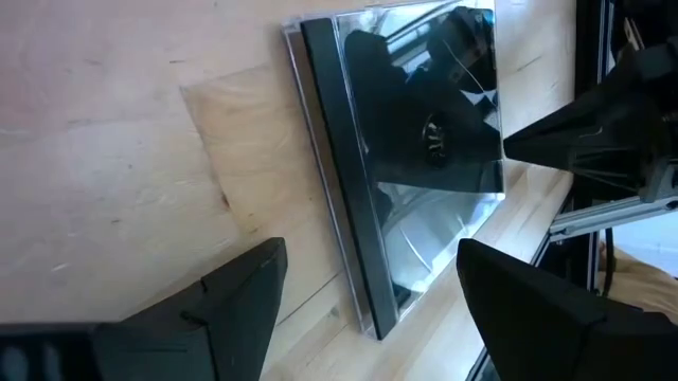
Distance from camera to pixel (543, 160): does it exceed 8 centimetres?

yes

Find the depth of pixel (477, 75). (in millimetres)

190 millimetres

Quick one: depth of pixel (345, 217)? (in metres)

0.130 metres

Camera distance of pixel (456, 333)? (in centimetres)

21.7 centimetres

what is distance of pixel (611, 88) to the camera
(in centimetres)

18.5 centimetres

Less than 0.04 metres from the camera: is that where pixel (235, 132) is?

no

